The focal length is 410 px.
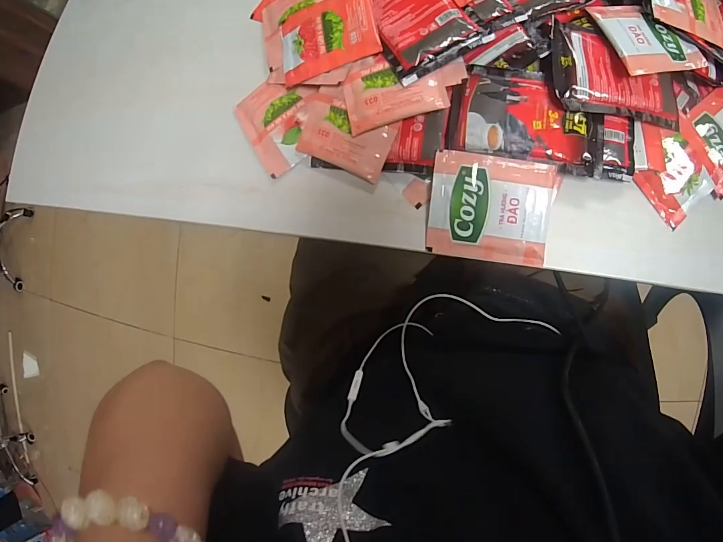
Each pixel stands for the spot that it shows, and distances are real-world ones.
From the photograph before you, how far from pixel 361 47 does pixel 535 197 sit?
14.9 centimetres

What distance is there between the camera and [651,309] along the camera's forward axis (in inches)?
21.72

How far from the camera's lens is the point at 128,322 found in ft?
3.898

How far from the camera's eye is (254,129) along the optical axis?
289 millimetres

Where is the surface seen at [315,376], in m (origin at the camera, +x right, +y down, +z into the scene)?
(-0.057, 0.128, 0.490)

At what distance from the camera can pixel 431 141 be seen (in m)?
0.246

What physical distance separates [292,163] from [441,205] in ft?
0.360

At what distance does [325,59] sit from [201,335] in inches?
40.65

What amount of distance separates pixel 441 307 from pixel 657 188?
24.1 cm

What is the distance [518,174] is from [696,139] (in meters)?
0.139

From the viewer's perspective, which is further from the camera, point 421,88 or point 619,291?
point 619,291

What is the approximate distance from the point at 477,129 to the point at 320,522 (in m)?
0.247

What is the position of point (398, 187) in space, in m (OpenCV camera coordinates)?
(0.024, -0.055, 0.267)

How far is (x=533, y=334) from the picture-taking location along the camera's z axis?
1.073 ft

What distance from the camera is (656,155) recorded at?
20.9 cm

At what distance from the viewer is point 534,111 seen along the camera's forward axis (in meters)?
0.226

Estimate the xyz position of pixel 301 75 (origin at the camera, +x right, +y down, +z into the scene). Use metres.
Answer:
(-0.045, -0.135, 0.262)

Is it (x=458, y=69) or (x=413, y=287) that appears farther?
(x=413, y=287)

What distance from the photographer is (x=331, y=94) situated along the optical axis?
261mm

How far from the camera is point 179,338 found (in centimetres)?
114.5
